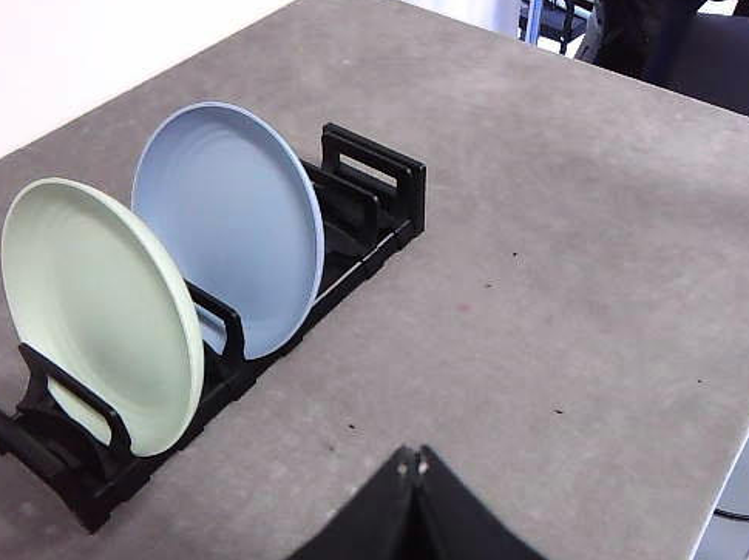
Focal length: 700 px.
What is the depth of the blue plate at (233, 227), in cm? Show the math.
Physical size ≈ 18.4 cm
Opposite edges: (165, 119), (309, 304)
Size in pixels = √((309 - 165)² + (304 - 119)²) = 234 px
Distance = focal length × physical size / size in pixels = 700 × 18.4 / 234 = 55.0 cm
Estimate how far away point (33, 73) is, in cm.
75.0
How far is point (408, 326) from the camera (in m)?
0.612
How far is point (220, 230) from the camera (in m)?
0.571
